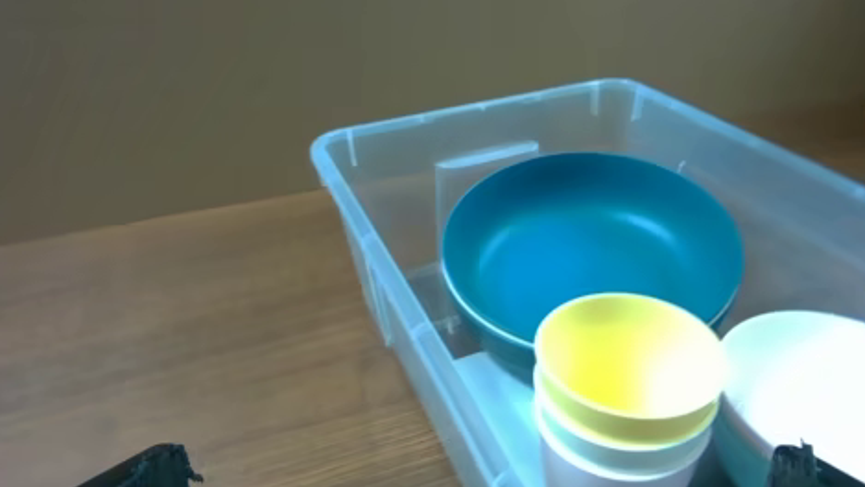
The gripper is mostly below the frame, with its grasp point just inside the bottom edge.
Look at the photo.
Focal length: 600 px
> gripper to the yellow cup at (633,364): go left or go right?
right
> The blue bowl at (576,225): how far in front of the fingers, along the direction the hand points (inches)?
14.3
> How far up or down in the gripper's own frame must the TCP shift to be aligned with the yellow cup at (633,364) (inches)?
down: 3.5
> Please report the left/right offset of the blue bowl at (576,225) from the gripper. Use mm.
right: 75
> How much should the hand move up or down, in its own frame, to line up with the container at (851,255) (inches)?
down: 3.0
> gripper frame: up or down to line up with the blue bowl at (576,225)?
down
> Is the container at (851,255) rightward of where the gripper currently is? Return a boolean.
true
